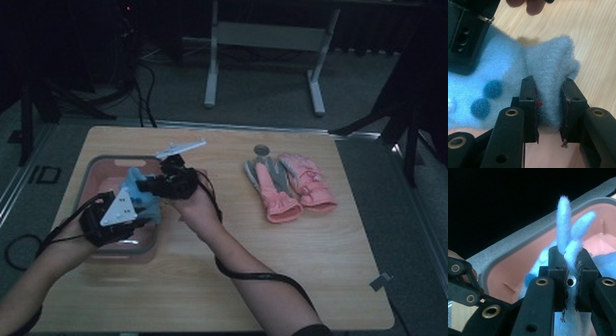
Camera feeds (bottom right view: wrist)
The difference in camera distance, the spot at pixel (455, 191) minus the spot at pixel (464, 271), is 62 centimetres.
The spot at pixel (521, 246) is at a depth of 28 centimetres.
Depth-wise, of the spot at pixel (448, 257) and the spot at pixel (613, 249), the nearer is the spot at pixel (448, 257).
